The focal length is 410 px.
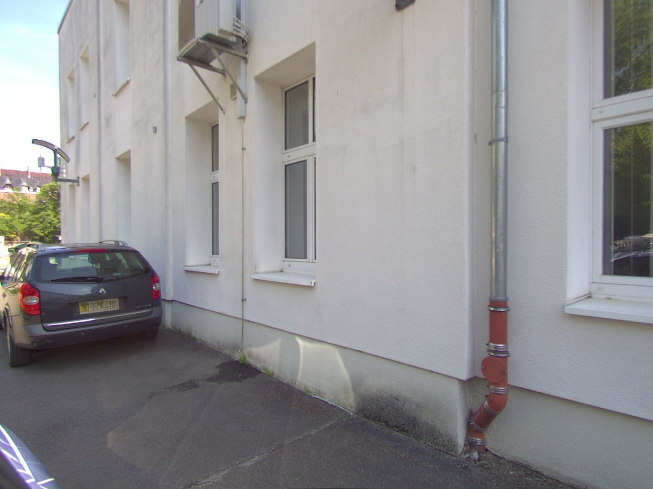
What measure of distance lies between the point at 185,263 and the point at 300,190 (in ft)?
7.53

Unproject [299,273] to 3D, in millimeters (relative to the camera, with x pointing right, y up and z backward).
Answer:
(-315, -326, -4729)

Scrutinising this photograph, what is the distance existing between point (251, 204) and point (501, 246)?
300 cm

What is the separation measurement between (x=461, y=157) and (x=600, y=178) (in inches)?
33.4

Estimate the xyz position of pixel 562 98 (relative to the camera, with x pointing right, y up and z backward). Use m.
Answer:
(1.39, 0.84, -2.36)

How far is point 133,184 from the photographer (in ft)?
26.8

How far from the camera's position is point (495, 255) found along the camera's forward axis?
107 inches

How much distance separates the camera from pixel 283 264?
498 centimetres

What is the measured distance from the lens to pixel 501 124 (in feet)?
8.79

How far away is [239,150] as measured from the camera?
4.96 meters

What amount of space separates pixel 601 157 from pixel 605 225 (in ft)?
1.37

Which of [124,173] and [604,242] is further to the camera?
[124,173]

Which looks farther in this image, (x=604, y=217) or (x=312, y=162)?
(x=312, y=162)

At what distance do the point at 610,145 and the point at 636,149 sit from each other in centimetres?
31

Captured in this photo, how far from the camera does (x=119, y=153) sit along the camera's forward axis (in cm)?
883

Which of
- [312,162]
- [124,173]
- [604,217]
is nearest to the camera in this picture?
[604,217]

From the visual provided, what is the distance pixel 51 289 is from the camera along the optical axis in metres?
4.63

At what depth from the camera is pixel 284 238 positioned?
4.93m

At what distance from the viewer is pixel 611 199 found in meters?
2.51

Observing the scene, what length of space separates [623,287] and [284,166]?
3598mm

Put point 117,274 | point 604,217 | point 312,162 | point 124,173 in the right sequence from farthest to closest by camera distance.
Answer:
point 124,173 > point 117,274 > point 312,162 > point 604,217

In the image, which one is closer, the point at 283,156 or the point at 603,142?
the point at 603,142

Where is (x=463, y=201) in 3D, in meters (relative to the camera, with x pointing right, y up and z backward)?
(0.92, 0.28, -2.74)
